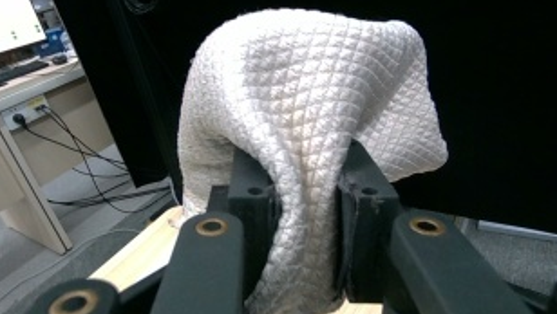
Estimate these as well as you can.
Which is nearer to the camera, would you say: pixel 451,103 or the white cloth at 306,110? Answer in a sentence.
Between pixel 451,103 and the white cloth at 306,110, the lens is nearest to the white cloth at 306,110.

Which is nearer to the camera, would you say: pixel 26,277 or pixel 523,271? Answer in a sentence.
Between pixel 26,277 and pixel 523,271, the lens is nearest to pixel 523,271.

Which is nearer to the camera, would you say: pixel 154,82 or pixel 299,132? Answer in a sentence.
Between pixel 154,82 and pixel 299,132, the lens is nearest to pixel 299,132.

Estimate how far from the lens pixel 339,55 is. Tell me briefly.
The range from the camera to pixel 339,55 is 9.3 centimeters.

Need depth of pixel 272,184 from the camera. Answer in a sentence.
In this image, the depth of pixel 272,184 is roughly 8.6 centimeters.

